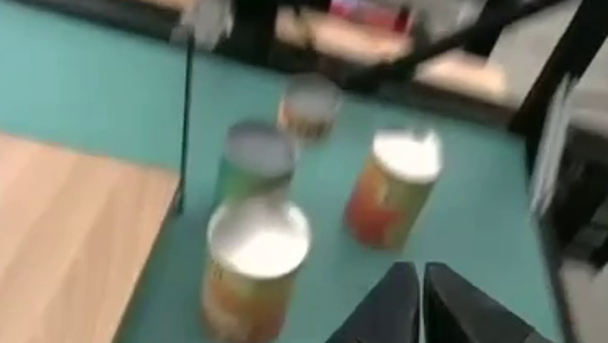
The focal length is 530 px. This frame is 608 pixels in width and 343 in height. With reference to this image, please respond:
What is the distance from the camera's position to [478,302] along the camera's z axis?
3.17 inches

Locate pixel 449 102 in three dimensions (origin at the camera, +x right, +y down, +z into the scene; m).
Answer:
(0.186, -0.089, 0.661)

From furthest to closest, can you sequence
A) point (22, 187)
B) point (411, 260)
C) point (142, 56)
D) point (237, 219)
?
point (142, 56) > point (411, 260) > point (22, 187) > point (237, 219)

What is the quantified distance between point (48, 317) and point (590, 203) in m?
0.650

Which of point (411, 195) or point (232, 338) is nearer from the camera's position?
point (232, 338)

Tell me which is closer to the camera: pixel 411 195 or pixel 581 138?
pixel 411 195

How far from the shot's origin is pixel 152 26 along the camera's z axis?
0.640 m

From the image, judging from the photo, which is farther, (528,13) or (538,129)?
(538,129)

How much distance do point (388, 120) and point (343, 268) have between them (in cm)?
22.9

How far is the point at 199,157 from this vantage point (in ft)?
1.708

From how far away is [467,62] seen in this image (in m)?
0.748

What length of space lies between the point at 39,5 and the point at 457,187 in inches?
19.92

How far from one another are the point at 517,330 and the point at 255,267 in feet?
0.900

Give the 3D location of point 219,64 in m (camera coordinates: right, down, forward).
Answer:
(-0.095, -0.122, 0.629)

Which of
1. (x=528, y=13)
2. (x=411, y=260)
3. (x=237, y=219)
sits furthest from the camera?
(x=528, y=13)

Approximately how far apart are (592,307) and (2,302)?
5.219 feet

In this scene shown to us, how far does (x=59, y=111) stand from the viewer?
527 millimetres

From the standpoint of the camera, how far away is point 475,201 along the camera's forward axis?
55.4 centimetres

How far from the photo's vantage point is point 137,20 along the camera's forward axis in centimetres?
64.5

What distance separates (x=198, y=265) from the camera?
1.430 ft

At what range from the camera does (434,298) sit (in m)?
0.086

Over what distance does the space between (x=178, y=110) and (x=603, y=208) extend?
567mm

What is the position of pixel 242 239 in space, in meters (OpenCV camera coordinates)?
(-0.039, 0.044, 0.349)
